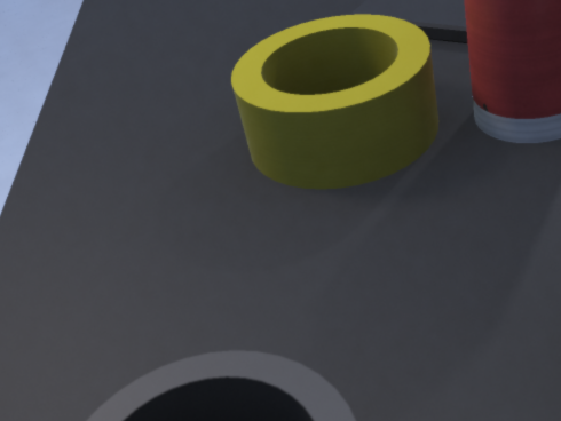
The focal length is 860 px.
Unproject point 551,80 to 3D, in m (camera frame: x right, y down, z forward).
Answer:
(0.135, -0.065, 0.429)

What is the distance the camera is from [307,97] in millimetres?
440

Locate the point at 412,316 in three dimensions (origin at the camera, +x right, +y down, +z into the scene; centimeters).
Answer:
(5.6, 4.5, 36.8)

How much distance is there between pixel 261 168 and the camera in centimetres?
47.8

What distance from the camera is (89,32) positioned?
699mm

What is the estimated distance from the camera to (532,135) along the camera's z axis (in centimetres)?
44.8

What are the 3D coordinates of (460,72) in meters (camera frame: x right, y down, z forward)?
(0.110, -0.085, 0.525)

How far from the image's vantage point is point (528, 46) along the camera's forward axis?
1.372 ft

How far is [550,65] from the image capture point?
16.68 inches

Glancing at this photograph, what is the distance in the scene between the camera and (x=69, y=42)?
0.690 m

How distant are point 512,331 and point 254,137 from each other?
0.180 meters

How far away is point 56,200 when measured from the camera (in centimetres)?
50.1

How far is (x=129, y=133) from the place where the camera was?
0.548 metres
